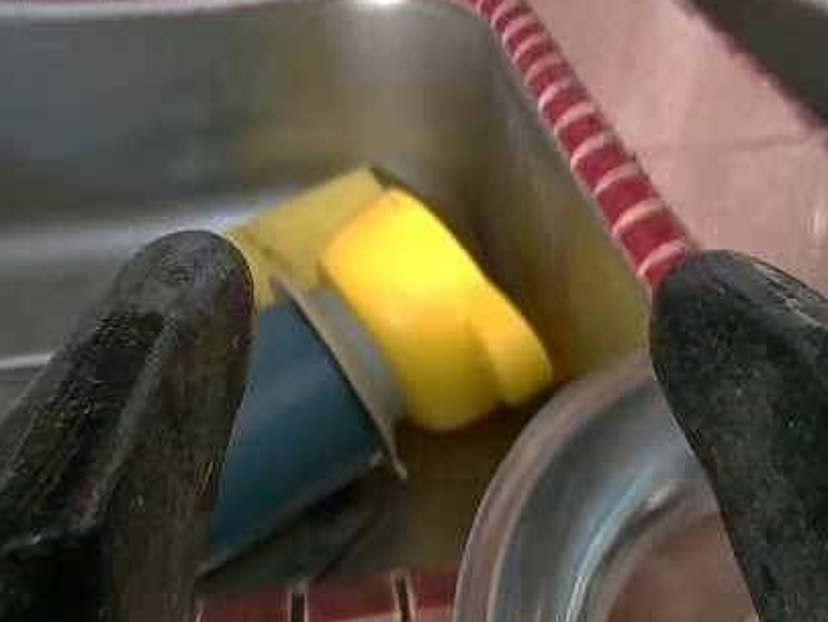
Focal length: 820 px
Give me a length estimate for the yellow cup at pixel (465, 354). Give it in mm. 96 millimetres.
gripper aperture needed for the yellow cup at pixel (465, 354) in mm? 49 millimetres.
